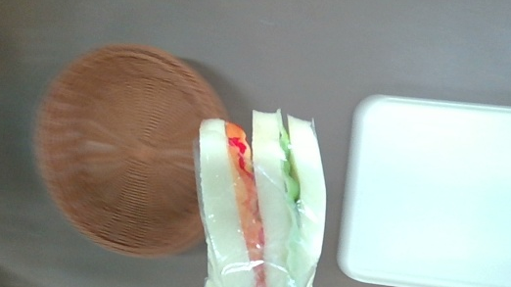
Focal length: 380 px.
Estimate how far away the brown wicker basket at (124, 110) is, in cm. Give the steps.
Actual size ≈ 29.3 cm
Edges: (106, 247), (146, 46)
Size in pixels = √((146 − 106)² + (247 − 46)²) = 205 px
Depth = focal length × actual size ÷ size in pixels = 380 × 29.3 ÷ 205 = 54.3 cm
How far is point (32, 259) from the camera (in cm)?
64.1
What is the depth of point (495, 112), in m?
0.493
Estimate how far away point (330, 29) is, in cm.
50.4
